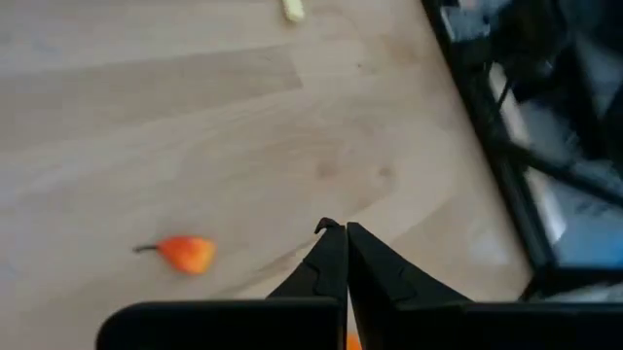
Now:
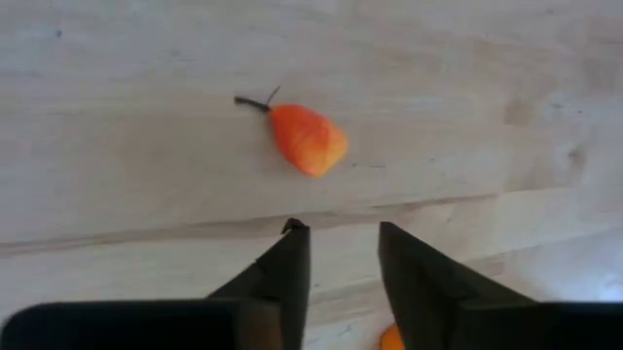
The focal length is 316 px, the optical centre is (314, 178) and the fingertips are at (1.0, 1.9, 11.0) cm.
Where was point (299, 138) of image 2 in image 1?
[179, 255]
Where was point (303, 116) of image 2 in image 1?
[176, 242]
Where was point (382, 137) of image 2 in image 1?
[238, 227]
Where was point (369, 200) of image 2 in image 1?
[253, 267]
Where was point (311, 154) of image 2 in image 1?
[189, 261]
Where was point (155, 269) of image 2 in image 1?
out of view
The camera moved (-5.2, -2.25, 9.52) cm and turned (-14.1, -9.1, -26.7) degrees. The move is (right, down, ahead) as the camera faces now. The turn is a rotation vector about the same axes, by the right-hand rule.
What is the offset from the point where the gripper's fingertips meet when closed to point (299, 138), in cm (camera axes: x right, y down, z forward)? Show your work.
In image 1: (179, 255)
Lens distortion: small
Without the rotation = (179, 255) rotated by (14.1, 9.1, 26.7) degrees = (233, 123)
Parallax in x = 233 - 299 = -66 px
Pixels from centre = 233 - 314 = -81 px
Depth = (focal length × move right - pixels from centre × move ahead) / parallax = (316 × (-5.2) - (-81) × 9.52) / (-66) = (-1643.2 - (-771.12)) / (-66) = -872.08 / (-66) = 13.2 cm
Right of the camera = (x - centre x) × depth / focal length = (299 - 314) × 13.2 / 316 = -0.6 cm
Down from the camera = (y - centre y) × depth / focal length = (138 - 178) × 13.2 / 316 = -1.7 cm
Offset = (right, down, depth) - fingertips = (-0.6, -1.7, 13.2) - (1.0, 1.9, 11.0) = (-1.6, -3.6, 2.2) cm
Between the fingers? no
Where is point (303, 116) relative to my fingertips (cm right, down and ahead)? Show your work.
In image 1: (176, 242)
Lens distortion: small
Without the rotation = (176, 242) rotated by (14.1, 9.1, 26.7) degrees = (235, 111)
Parallax in x = 235 - 303 = -68 px
Pixels from centre = 235 - 314 = -79 px
Depth = (focal length × move right - pixels from centre × move ahead) / parallax = (316 × (-5.2) - (-79) × 9.52) / (-68) = (-1643.2 - (-752.08)) / (-68) = -891.12 / (-68) = 13.1 cm
Right of the camera = (x - centre x) × depth / focal length = (303 - 314) × 13.1 / 316 = -0.5 cm
Down from the camera = (y - centre y) × depth / focal length = (116 - 178) × 13.1 / 316 = -2.6 cm
Offset = (right, down, depth) - fingertips = (-0.5, -2.6, 13.1) - (1.0, 1.9, 11.0) = (-1.5, -4.5, 2.1) cm
Between the fingers? no
